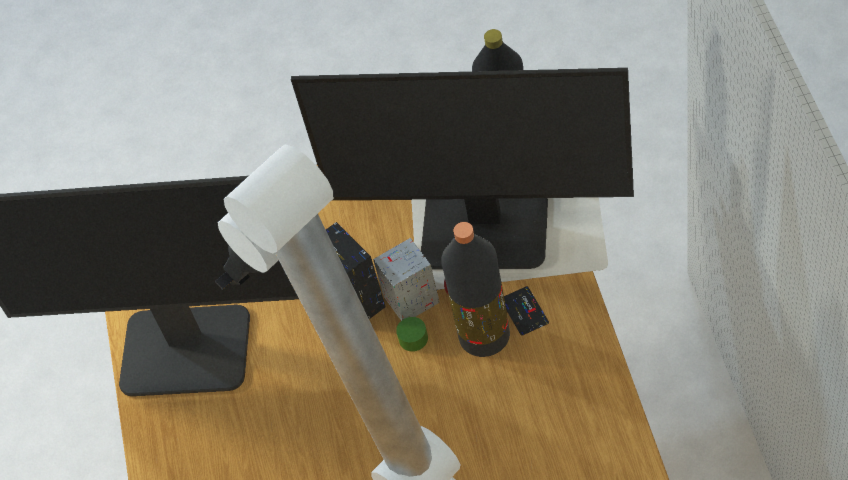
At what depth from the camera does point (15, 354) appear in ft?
12.156

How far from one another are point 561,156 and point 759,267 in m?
0.488

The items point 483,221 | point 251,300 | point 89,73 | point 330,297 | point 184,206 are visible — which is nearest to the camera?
point 330,297

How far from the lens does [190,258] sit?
2520 mm

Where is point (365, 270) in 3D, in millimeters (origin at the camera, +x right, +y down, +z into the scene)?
(-97, 51, 2649)

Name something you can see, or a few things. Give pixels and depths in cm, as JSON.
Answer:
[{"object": "card", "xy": [525, 311], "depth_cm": 271.8}, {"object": "bottle", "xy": [475, 292], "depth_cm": 251.6}]

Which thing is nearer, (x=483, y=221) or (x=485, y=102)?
(x=485, y=102)

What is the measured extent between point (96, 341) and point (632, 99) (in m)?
1.408

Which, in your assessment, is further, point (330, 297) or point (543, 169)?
point (543, 169)

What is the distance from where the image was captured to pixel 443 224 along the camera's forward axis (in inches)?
111.53

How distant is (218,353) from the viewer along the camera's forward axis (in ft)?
8.998

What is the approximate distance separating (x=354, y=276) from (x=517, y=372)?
12.41 inches

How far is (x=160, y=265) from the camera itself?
8.327 feet

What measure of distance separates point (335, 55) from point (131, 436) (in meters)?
1.653

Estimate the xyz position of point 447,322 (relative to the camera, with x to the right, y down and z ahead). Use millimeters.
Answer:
(40, 141, 2728)

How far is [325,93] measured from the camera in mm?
2540

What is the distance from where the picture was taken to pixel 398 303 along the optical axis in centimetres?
268.4

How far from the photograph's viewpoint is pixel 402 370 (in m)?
2.685
